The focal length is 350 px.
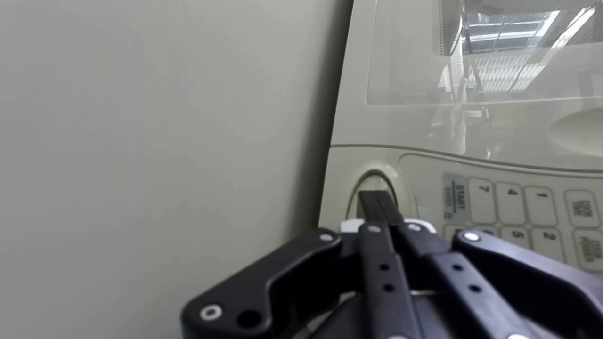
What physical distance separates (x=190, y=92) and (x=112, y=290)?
0.06 m

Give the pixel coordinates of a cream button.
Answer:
(374, 181)

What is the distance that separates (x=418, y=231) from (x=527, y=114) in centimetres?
11.7

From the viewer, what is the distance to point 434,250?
0.337 ft

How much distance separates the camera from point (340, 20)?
286mm

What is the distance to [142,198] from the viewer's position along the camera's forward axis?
0.09m

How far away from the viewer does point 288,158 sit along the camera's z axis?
0.614ft

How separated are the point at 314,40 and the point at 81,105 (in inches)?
7.09

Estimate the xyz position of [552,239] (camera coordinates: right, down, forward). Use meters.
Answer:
(0.115, 0.032, 0.159)

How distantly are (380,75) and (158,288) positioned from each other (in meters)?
0.18

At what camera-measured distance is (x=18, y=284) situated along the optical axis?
63 mm

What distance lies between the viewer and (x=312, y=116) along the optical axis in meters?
0.23

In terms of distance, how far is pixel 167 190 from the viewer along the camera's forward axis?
99mm

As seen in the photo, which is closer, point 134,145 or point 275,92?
point 134,145

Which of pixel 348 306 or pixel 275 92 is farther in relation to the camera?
pixel 275 92

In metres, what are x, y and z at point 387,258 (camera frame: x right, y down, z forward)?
(0.024, 0.025, 0.098)

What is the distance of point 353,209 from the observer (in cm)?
18.2

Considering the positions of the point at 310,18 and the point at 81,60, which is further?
the point at 310,18
